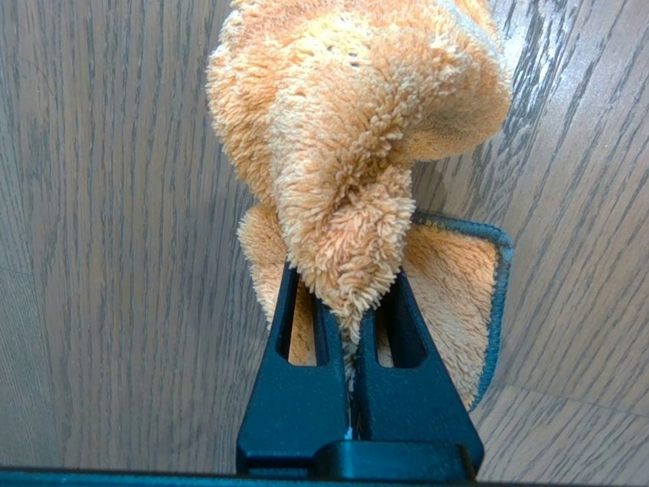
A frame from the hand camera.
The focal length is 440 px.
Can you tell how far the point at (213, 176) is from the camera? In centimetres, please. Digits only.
21.7
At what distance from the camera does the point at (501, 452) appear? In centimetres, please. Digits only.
25.2
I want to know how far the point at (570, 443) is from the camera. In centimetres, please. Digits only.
24.3
